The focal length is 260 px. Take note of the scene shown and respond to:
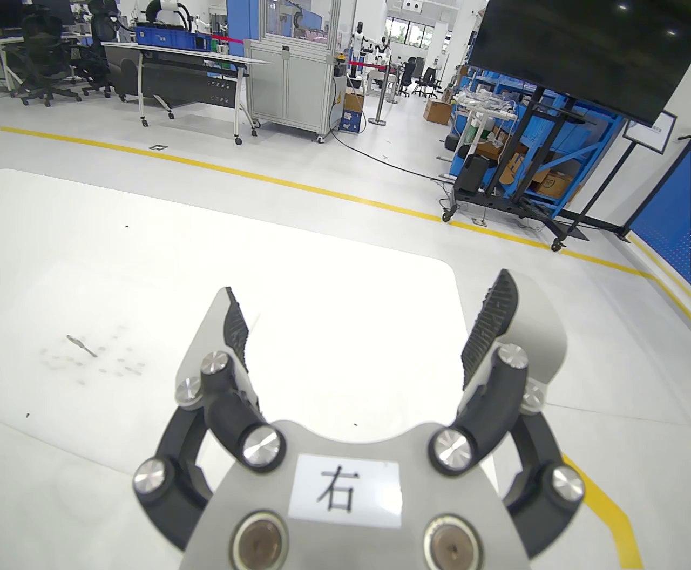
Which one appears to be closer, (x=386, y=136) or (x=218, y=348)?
(x=218, y=348)

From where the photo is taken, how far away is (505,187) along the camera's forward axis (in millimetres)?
2329

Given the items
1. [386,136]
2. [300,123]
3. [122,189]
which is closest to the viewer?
[122,189]

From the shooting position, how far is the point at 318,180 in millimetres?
2232

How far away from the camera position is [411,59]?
16.092 feet

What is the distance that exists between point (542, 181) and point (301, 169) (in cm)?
219.4

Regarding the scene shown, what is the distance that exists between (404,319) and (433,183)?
2538 mm

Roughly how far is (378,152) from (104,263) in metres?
3.06

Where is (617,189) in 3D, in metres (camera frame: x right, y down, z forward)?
(2.391, -0.770, 2.174)

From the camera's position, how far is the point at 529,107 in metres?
1.64

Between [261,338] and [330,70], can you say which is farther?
[330,70]

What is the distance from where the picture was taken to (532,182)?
2.31 metres

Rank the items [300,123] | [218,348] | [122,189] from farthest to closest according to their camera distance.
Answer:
[300,123] > [122,189] > [218,348]

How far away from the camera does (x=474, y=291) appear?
5.053 ft

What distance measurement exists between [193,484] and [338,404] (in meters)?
0.23

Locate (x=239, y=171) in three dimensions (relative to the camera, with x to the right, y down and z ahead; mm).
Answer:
(-931, -869, 2122)

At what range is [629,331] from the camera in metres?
1.50

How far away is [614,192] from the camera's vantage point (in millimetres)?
2206

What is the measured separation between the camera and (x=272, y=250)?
0.43 meters

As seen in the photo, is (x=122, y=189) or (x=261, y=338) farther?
(x=122, y=189)

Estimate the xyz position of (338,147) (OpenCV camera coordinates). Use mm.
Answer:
(-132, -1429, 2872)

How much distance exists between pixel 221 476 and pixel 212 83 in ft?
10.51

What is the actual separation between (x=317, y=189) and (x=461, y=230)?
1200 mm
